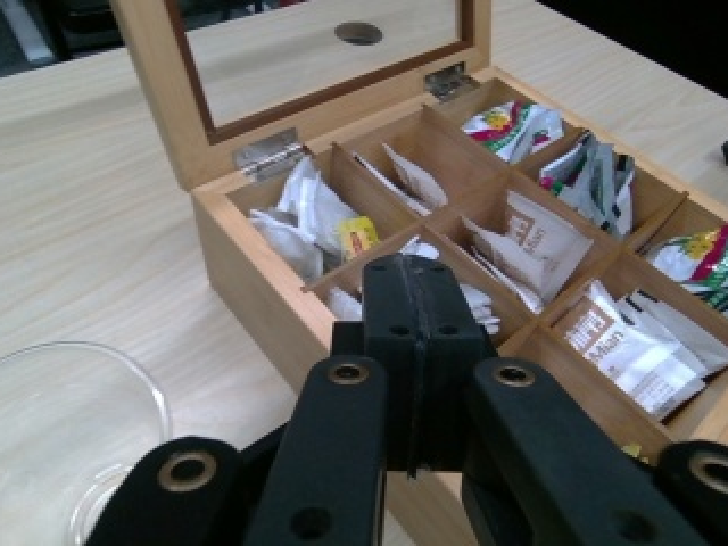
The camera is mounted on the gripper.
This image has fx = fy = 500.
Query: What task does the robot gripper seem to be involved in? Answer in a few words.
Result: Picking or sorting tea bags
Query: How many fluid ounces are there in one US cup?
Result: There are 8 fluid ounces in one US cup.
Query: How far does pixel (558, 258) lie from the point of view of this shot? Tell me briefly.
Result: Looking through the camera, pixel (558, 258) is about 26.3 cm away.
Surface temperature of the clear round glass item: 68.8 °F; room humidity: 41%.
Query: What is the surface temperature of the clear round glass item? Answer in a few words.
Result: 68.8 °F
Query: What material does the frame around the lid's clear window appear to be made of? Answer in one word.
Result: Wood
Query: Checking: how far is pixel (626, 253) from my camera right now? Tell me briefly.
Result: The distance from the camera to pixel (626, 253) is 23.9 cm.
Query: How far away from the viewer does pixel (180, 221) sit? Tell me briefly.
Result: From the lens, pixel (180, 221) is about 32.2 cm away.
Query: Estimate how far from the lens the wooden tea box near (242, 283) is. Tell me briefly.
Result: Measured from the camera, the wooden tea box near (242, 283) is 24.0 cm away.
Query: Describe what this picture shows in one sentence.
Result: A black robotic gripper hovers over an open wooden box with compartments holding tea bags and sachets, with a clear round glass item beside it on a light wood-grain table.
